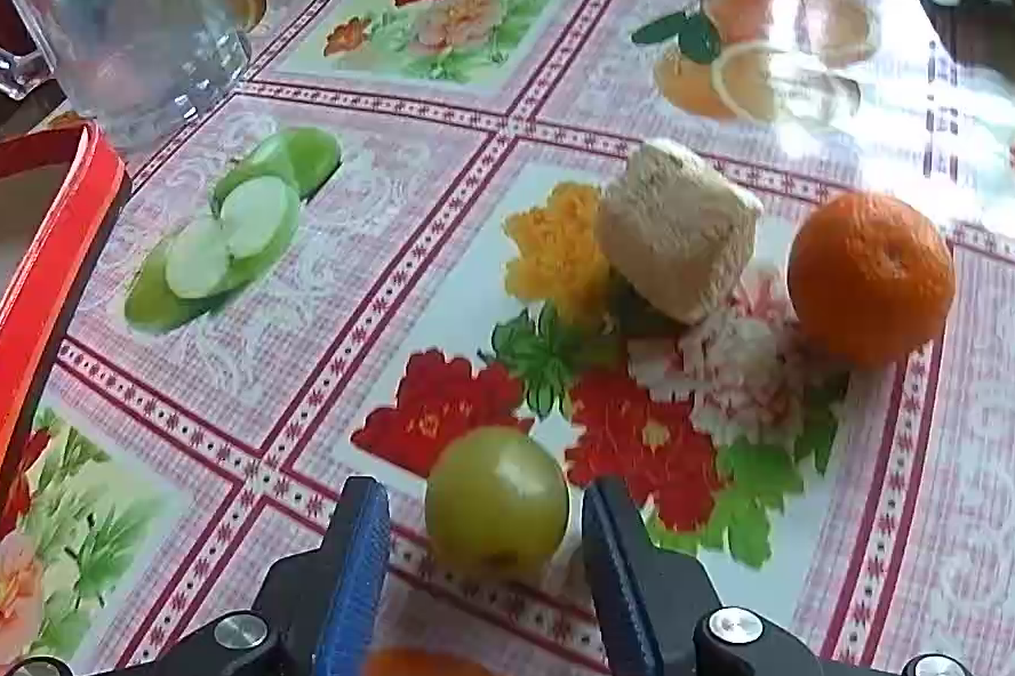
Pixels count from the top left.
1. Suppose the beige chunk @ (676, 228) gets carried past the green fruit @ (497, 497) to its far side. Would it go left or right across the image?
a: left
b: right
a: left
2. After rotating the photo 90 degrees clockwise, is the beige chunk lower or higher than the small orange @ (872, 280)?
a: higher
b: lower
a: higher
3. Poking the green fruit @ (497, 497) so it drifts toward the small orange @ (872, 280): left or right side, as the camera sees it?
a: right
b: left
b: left
